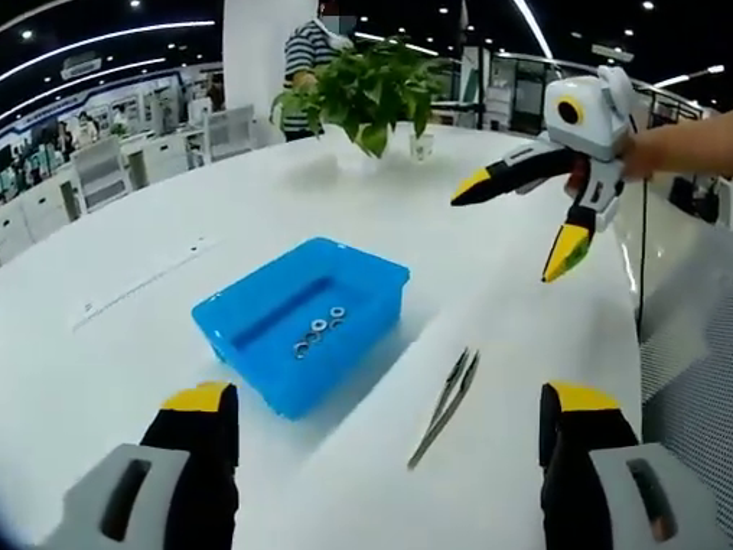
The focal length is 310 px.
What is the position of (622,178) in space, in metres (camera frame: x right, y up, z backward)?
(0.239, 0.086, -0.200)

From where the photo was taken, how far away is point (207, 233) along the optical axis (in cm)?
47.1

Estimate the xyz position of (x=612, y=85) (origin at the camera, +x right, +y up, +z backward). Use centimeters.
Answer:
(19.7, 14.9, -14.9)

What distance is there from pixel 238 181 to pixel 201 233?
0.316 metres

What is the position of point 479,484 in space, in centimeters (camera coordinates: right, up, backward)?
(7.2, -14.2, -15.9)

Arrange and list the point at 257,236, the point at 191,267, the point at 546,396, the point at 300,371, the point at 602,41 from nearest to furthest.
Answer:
the point at 546,396, the point at 300,371, the point at 191,267, the point at 257,236, the point at 602,41

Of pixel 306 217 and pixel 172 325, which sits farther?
pixel 306 217

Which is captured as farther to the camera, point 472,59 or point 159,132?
point 159,132

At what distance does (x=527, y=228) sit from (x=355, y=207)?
1.014 feet

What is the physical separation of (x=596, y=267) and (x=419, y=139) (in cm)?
55.3

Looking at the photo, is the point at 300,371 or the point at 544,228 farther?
the point at 544,228

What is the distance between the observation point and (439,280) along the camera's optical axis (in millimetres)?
355

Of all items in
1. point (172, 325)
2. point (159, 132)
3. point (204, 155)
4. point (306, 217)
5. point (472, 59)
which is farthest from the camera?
point (159, 132)

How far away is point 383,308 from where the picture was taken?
0.853 feet

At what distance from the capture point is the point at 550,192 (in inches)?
24.97

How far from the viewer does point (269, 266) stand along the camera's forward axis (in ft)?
0.948

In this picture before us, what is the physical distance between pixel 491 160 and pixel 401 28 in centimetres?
487.3

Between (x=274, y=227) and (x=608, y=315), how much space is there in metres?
0.499

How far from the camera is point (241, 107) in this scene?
2208 millimetres

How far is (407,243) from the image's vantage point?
0.432 meters

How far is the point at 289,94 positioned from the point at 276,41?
9.339 feet

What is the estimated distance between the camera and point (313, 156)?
3.017ft

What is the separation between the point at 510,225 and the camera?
1.556ft
